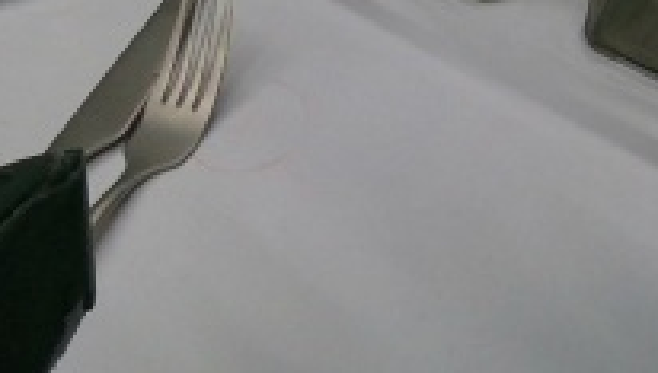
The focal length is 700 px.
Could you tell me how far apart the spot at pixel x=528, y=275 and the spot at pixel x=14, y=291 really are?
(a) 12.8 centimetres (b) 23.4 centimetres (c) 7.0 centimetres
(a) 12.8 centimetres
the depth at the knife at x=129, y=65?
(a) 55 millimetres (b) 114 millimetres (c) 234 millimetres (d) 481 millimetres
(c) 234 millimetres
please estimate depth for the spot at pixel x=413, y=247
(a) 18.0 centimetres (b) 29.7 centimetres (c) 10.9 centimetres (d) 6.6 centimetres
(a) 18.0 centimetres
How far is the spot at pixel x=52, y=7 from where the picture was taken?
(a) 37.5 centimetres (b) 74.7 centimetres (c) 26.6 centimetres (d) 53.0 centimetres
(c) 26.6 centimetres
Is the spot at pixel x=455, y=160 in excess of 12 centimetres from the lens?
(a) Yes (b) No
(a) Yes
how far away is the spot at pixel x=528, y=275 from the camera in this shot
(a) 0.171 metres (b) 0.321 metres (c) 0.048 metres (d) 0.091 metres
(a) 0.171 metres
